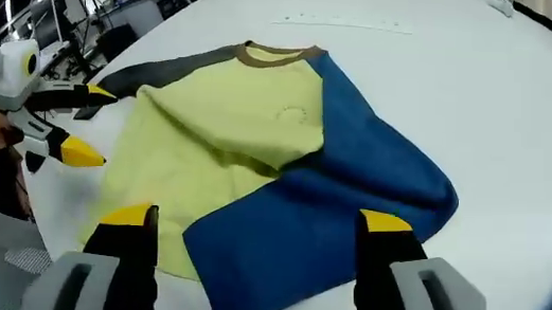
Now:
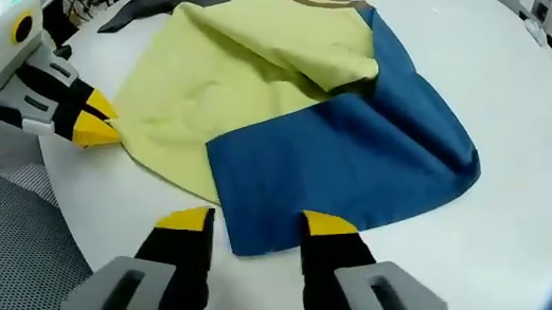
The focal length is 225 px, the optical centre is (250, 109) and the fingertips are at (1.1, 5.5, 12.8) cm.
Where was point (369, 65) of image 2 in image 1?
[313, 137]
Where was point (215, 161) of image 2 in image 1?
[192, 247]
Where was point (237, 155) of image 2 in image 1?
[210, 238]
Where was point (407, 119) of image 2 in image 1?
[364, 177]
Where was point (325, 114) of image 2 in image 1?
[279, 191]
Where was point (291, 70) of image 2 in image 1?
[242, 153]
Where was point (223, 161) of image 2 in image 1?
[198, 246]
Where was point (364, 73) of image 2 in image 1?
[309, 148]
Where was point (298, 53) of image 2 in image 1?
[244, 140]
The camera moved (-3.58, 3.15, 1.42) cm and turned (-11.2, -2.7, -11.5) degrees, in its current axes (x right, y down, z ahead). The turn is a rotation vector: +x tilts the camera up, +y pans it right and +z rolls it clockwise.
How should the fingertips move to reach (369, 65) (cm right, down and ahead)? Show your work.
Same point in image 1: (313, 137)
Lens distortion: too large to triangulate
Depth ≈ 15.5 cm
Right of the camera ≈ 9.2 cm
Down from the camera ≈ -3.5 cm
From the fingertips = (right, down, depth) - fingertips = (9.2, -3.5, 15.5) - (1.1, 5.5, 12.8) = (8.1, -9.0, 2.7) cm
Would closing now pinch that exact spot? no
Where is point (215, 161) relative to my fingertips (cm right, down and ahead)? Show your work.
Same point in image 1: (192, 247)
Lens distortion: too large to triangulate
Depth ≈ 15.8 cm
Right of the camera = (x - centre x) × depth / focal length = (215 - 250) × 15.8 / 225 = -2.5 cm
Down from the camera = (y - centre y) × depth / focal length = (161 - 109) × 15.8 / 225 = 3.7 cm
From the fingertips = (right, down, depth) - fingertips = (-2.5, 3.7, 15.8) - (1.1, 5.5, 12.8) = (-3.6, -1.8, 3.0) cm
Would closing now pinch that exact spot? no
